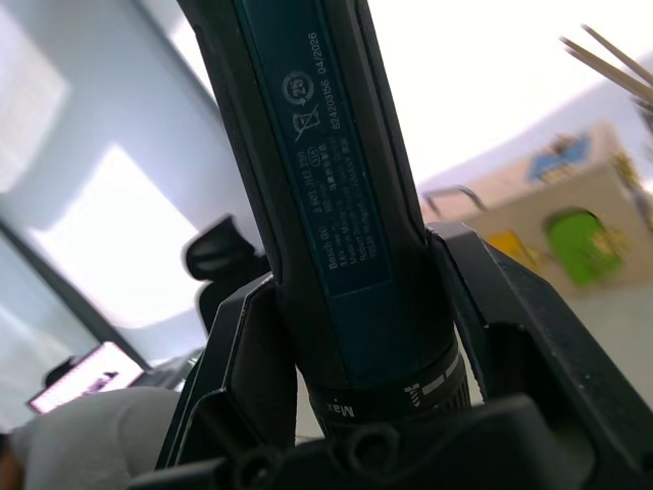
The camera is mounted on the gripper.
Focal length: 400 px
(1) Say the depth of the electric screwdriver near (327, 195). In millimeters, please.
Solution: 68 millimeters
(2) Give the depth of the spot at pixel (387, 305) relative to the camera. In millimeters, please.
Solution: 74 millimeters
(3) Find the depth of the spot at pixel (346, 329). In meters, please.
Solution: 0.075 meters
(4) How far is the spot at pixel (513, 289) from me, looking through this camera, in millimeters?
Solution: 62 millimeters
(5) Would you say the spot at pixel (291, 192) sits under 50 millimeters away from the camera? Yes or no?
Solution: no
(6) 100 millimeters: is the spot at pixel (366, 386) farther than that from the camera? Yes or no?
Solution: no
